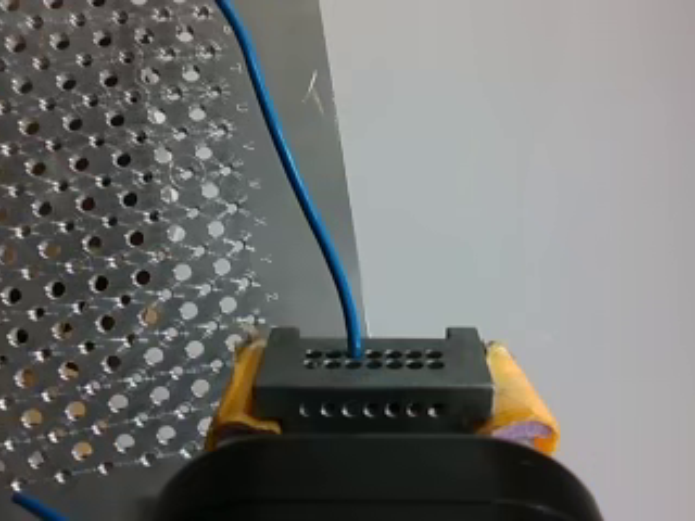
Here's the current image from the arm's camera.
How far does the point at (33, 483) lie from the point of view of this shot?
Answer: about 31.7cm
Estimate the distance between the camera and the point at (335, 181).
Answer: about 35.4cm
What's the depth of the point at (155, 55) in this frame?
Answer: about 33.7cm
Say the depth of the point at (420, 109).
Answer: about 37.6cm
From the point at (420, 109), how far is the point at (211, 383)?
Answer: about 19.1cm
